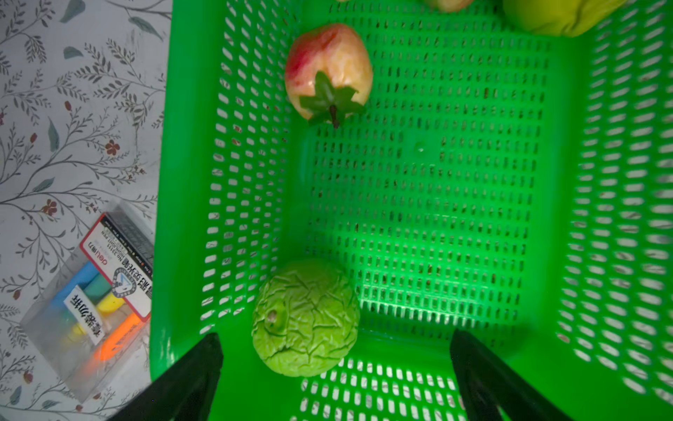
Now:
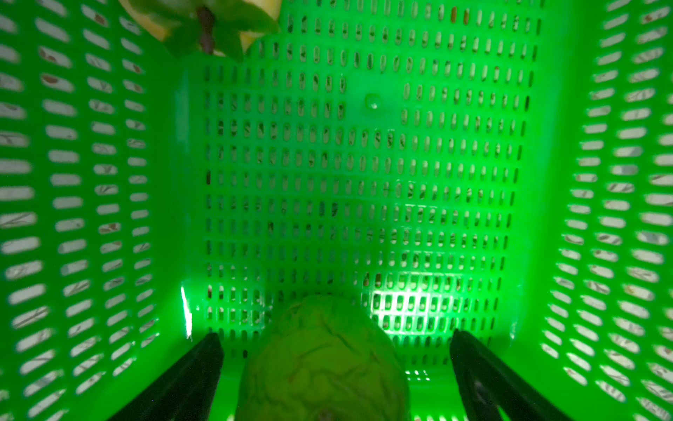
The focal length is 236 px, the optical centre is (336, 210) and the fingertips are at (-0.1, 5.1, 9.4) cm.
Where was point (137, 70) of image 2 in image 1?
[287, 132]
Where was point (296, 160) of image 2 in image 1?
[368, 183]
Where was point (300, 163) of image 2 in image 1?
[371, 186]
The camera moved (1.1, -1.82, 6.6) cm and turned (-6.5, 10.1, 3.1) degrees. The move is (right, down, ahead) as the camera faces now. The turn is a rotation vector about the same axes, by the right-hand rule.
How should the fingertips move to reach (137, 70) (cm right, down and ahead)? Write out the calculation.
In image 1: (287, 132)
Lens distortion: small
Corrected for the turn = (287, 132) rotated by (6.5, -10.1, -3.1) degrees = (232, 100)
Shift in x = 232 − 137 = 95 px
Pixels from centre = 232 − 336 = -104 px
Depth = (focal length × move right − pixels from centre × move ahead) ÷ shift = (236 × 1.1 − (-104) × 6.6) ÷ 95 = (259.6 − (-686.4)) ÷ 95 = 946 ÷ 95 = 10.0 cm
Right of the camera ≈ -8.4 cm
Down from the camera ≈ -5.5 cm
From the fingertips = (right, down, depth) − fingertips = (-8.4, -5.5, 10.0) − (-0.1, 5.1, 9.4) = (-8.3, -10.6, 0.6) cm
Is that point where the fingertips would close? no
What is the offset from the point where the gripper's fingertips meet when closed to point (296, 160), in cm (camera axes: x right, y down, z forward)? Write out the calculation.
In image 1: (368, 183)
Lens distortion: small
Corrected for the turn = (368, 183) rotated by (6.5, -10.1, -3.1) degrees = (324, 155)
Shift in x = 324 − 296 = 28 px
Pixels from centre = 324 − 336 = -12 px
Depth = (focal length × move right − pixels from centre × move ahead) ÷ shift = (236 × 1.1 − (-12) × 6.6) ÷ 28 = (259.6 − (-79.2)) ÷ 28 = 338.8 ÷ 28 = 12.1 cm
Right of the camera ≈ -2.1 cm
Down from the camera ≈ -2.4 cm
From the fingertips = (right, down, depth) − fingertips = (-2.1, -2.4, 12.1) − (-0.1, 5.1, 9.4) = (-2.0, -7.5, 2.7) cm
Is that point where the fingertips would close? no
